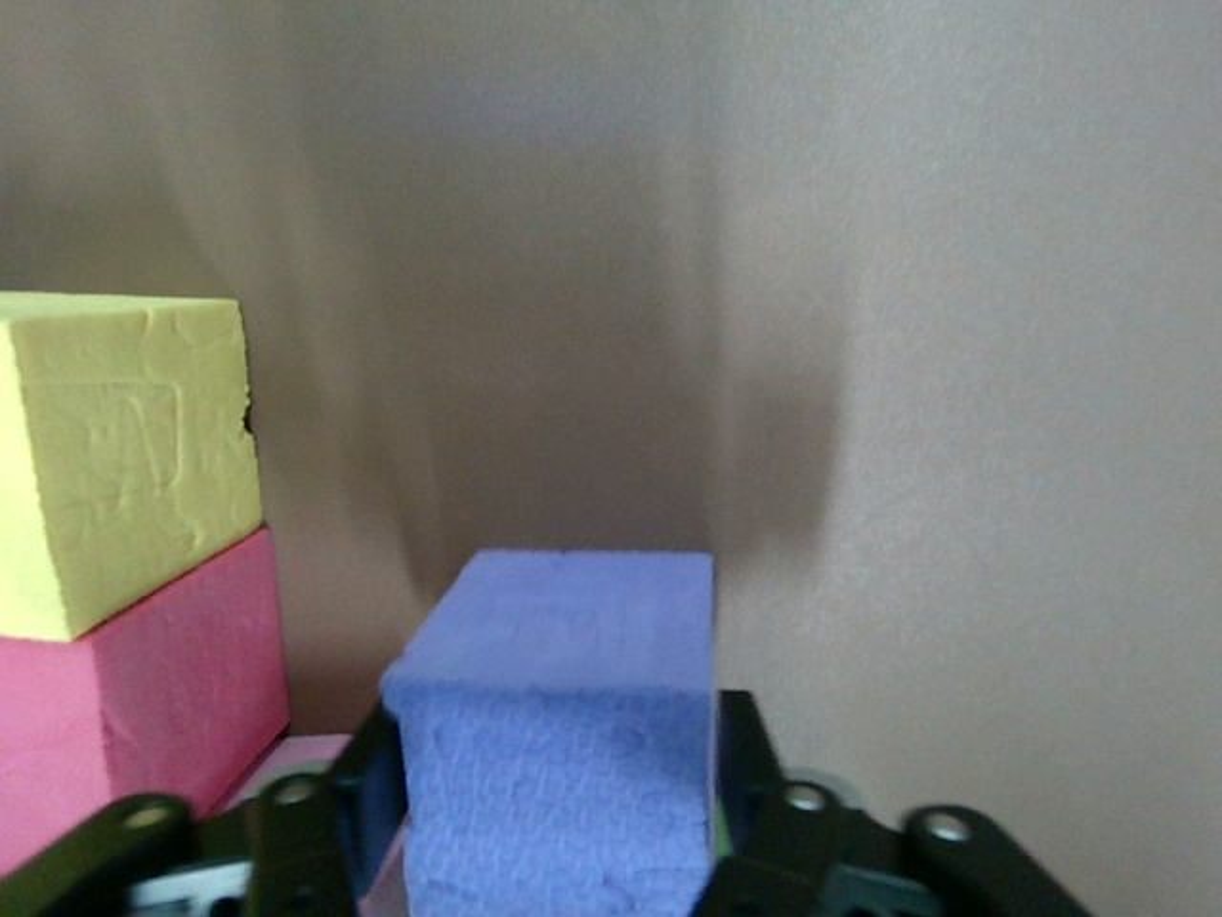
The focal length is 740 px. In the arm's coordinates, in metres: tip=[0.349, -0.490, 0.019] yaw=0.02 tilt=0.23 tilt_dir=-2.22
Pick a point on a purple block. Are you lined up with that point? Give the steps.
Purple block: pixel (556, 765)
Going straight down, the gripper lands at: (570, 747)
Offset right in the image ~ 0.005 m
Offset up in the image ~ 0.021 m (measured parallel to the ground, though from here the point appears below the landing spot)
Image right, in the arm's axes = (cos(yaw), sin(yaw)) = (cos(0.02), sin(0.02)) = (1.000, 0.020)
Image up, in the arm's axes = (-sin(yaw), cos(yaw)) = (-0.020, 1.000)
Move = offset right * image right + offset up * image up = 0.005 * (1.000, 0.020) + 0.021 * (-0.020, 1.000) = (0.005, 0.021) m
New position = tip + move = (0.349, -0.490) + (0.005, 0.021) = (0.354, -0.469) m
Length of the move = sqrt(0.005**2 + 0.021**2) = 0.022 m
Lined up (within 0.02 m)? 0.022 >= 0.02, so no
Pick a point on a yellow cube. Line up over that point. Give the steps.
Yellow cube: pixel (125, 461)
Going straight down, the gripper lands at: (570, 747)
Offset right in the image ~ -0.085 m
Offset up in the image ~ 0.068 m
Image right, in the arm's axes = (cos(yaw), sin(yaw)) = (cos(0.02), sin(0.02)) = (1.000, 0.020)
Image up, in the arm's axes = (-sin(yaw), cos(yaw)) = (-0.020, 1.000)
Move = offset right * image right + offset up * image up = -0.085 * (1.000, 0.020) + 0.068 * (-0.020, 1.000) = (-0.086, 0.066) m
New position = tip + move = (0.349, -0.490) + (-0.086, 0.066) = (0.263, -0.424) m
Length of the move = sqrt((-0.086)**2 + 0.066**2) = 0.108 m
Already lined up (within 0.02 m)? 0.108 >= 0.02, so no
